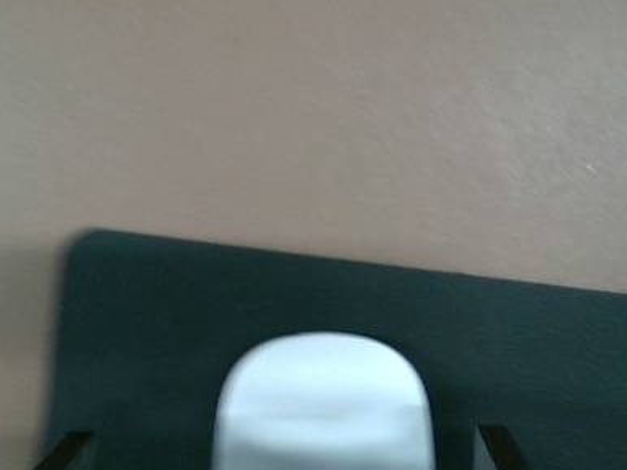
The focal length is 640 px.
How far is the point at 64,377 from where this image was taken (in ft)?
0.637

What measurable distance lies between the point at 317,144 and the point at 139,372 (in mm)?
86

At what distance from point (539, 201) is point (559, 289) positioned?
26mm

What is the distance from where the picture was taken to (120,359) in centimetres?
19.3

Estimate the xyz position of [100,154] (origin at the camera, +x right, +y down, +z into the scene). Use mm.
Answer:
(-64, -24, 189)

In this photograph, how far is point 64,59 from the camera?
0.618ft

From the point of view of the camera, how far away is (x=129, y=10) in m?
0.186

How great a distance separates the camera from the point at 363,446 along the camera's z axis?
0.175 m

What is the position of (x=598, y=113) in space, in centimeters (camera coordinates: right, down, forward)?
(8.2, -3.5, 17.8)

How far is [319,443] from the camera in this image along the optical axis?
0.576ft

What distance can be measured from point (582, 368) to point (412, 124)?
8.6cm

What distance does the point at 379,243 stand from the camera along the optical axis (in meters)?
0.185

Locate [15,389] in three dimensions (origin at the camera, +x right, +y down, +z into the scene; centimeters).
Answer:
(-9.0, 4.7, 19.6)

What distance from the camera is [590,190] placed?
18.0 cm

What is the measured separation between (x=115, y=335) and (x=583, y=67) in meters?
0.159

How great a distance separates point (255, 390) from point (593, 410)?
0.322 ft

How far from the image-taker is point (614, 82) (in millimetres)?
178

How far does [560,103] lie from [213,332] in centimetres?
12.2
